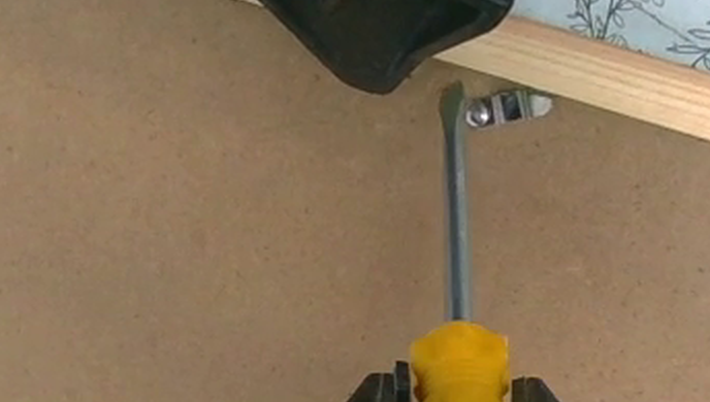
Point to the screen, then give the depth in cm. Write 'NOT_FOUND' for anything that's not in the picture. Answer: NOT_FOUND
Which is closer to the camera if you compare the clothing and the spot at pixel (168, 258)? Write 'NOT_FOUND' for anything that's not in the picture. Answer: NOT_FOUND
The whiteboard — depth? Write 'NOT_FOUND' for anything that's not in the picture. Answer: NOT_FOUND
